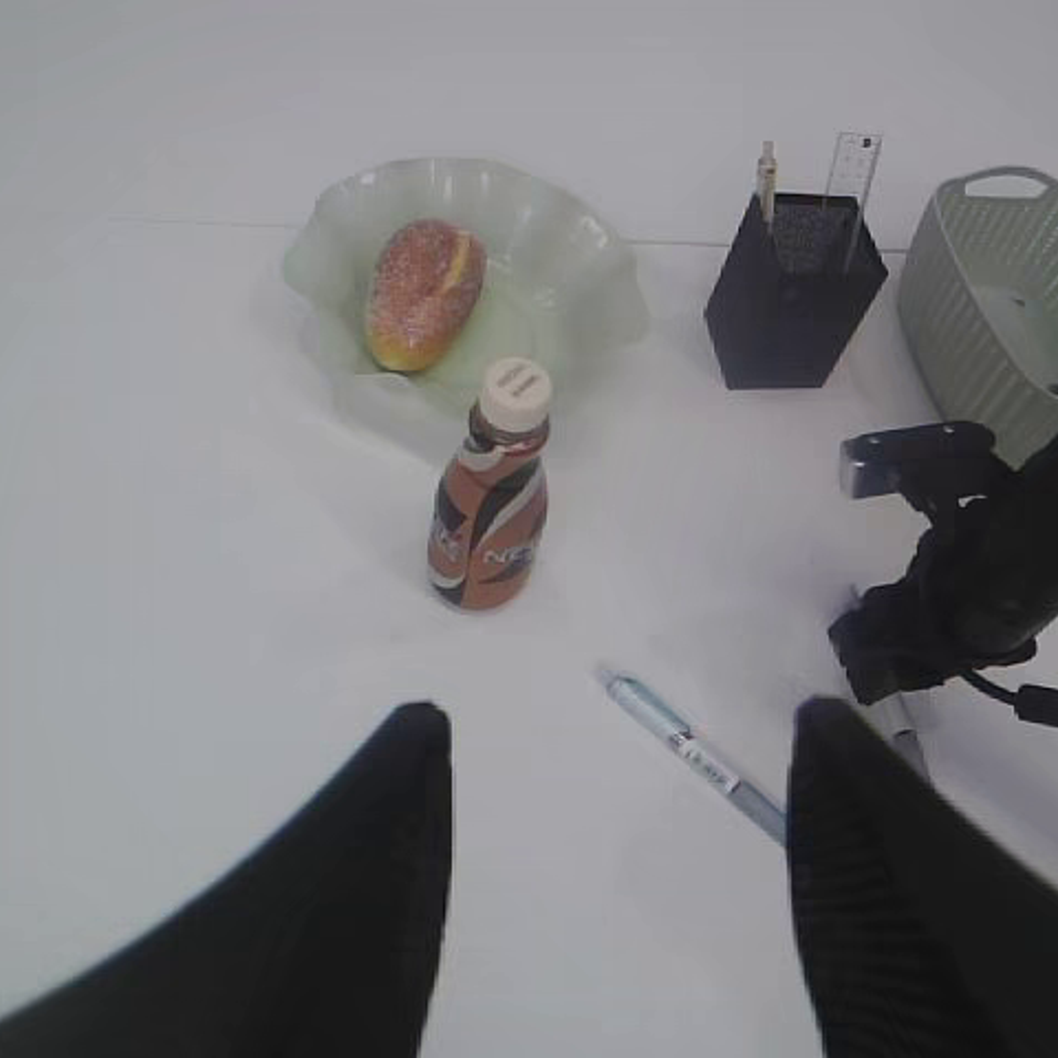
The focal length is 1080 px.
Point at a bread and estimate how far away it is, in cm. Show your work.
Location: (428, 285)
Opposite edges: (407, 371), (441, 220)
Apparent size = sqrt((441 - 407)**2 + (371 - 220)**2) = 155 px
True size ~ 9.6 cm
Distance from the camera = focal length * true size / apparent size = 1080 * 9.6 / 155 = 66.9 cm
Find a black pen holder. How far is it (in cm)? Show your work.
Location: (785, 309)
Opposite edges: (756, 387), (836, 196)
Apparent size = sqrt((836 - 756)**2 + (387 - 196)**2) = 207 px
True size ~ 13.0 cm
Distance from the camera = focal length * true size / apparent size = 1080 * 13.0 / 207 = 67.8 cm
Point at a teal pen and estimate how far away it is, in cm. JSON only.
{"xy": [629, 693], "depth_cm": 57.6}
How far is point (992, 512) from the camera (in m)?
0.484
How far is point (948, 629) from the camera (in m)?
0.517
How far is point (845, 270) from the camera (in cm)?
65.8
